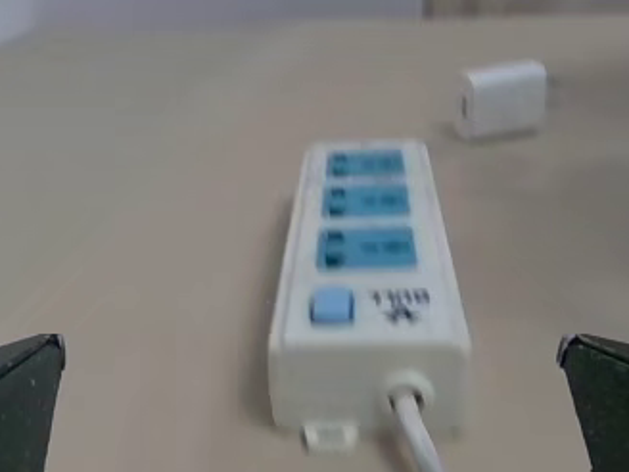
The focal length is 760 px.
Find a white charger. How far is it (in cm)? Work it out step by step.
Position in the image: (503, 96)
Edge pixels: (460, 105), (545, 94)
Size in the image = √((545 - 460)² + (105 - 94)²) = 86 px
Physical size ≈ 4.8 cm
Distance from the camera = focal length · physical size / size in the image = 760 · 4.8 / 86 = 42.4 cm
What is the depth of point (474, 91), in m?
0.410
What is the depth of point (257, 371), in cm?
25.6
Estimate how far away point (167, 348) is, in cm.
27.4
